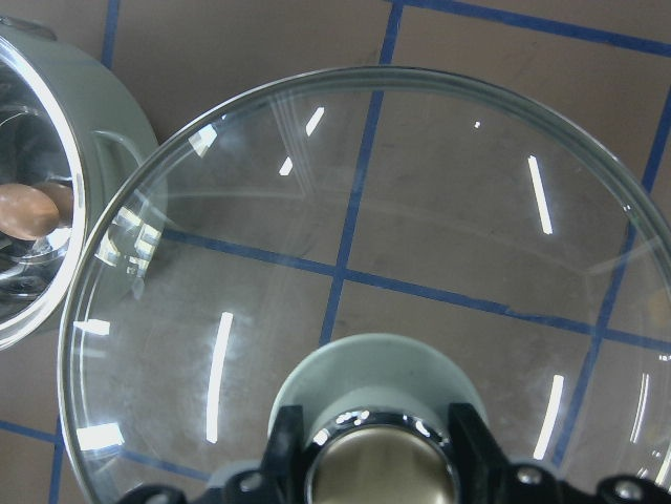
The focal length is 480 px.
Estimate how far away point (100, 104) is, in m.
0.335
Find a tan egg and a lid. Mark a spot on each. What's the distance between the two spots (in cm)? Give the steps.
Tan egg: pixel (28, 214), depth ≈ 36.8 cm
Lid: pixel (325, 219), depth ≈ 39.4 cm
Offset in the image plane ≈ 22.5 cm
Depth offset = 39.4 - 36.8 = 2.6 cm
Straight-line distance = √(offset in the image plane² + depth offset²) = √(22.5² + 2.6²) = 22.6 cm
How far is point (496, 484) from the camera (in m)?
0.112
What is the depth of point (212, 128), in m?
0.183
